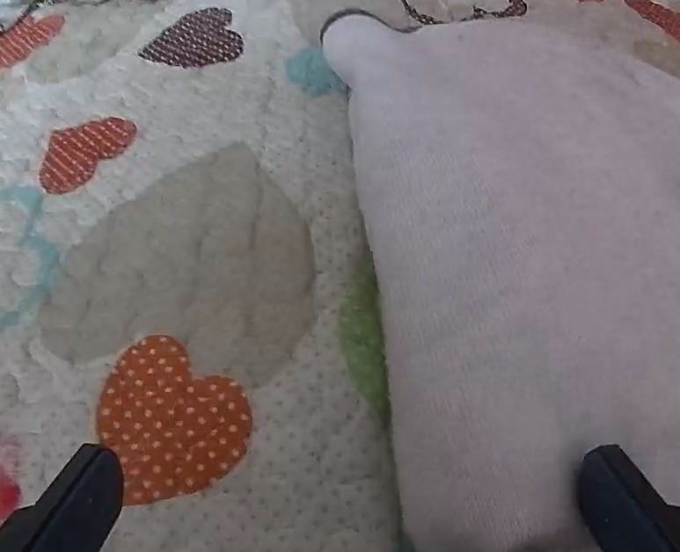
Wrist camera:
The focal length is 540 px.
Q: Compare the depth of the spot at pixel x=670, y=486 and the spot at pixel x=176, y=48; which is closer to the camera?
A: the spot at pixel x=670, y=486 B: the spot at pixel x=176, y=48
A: A
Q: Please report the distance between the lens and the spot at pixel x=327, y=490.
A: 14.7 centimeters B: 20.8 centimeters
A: A
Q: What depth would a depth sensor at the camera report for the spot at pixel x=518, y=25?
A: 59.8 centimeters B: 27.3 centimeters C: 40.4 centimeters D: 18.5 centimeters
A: B
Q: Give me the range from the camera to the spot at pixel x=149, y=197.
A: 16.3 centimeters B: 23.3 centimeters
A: B
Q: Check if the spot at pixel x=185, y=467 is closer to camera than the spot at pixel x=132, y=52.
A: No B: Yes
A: B
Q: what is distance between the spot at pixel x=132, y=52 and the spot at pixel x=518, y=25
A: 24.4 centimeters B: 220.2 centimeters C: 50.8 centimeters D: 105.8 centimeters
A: A
